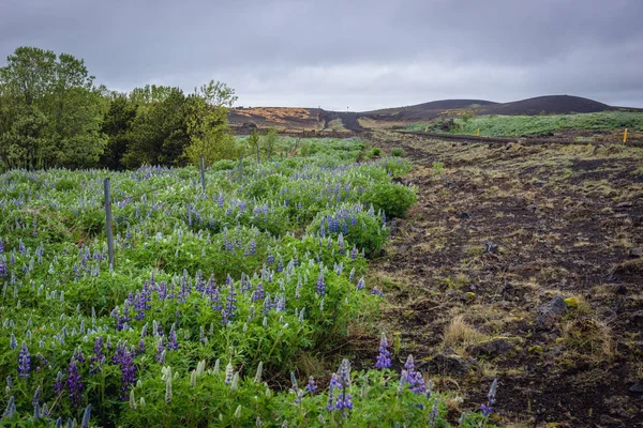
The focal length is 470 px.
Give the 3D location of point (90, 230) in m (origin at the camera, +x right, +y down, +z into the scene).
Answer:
(-4.06, 0.29, 8.28)

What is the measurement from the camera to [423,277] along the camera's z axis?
23.6 feet

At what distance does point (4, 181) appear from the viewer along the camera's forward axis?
12.7m

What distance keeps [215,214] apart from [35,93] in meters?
24.0

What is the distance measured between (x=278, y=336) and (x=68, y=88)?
29.6m

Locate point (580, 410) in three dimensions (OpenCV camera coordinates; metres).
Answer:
(2.08, 1.58, 3.79)

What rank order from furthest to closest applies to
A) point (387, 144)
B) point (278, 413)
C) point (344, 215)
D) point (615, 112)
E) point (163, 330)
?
point (615, 112)
point (387, 144)
point (344, 215)
point (163, 330)
point (278, 413)

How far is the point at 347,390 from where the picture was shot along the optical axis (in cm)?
275

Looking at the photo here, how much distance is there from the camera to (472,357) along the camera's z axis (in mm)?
4715

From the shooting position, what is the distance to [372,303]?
195 inches

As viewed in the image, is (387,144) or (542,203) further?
(387,144)

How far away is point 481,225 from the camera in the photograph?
10.2m

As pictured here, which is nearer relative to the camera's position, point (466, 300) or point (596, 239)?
point (466, 300)

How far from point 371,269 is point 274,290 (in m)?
3.11

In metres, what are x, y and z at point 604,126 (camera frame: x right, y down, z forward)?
(26.19, -8.07, 43.47)

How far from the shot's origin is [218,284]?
19.7 feet

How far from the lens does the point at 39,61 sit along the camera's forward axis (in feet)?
87.3

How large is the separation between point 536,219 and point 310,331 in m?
7.56

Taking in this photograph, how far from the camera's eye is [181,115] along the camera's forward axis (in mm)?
25469

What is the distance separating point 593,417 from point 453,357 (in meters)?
1.26

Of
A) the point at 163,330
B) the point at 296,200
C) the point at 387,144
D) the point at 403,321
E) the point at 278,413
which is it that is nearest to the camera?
the point at 278,413

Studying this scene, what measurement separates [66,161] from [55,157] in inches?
30.0

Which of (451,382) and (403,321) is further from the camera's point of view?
(403,321)
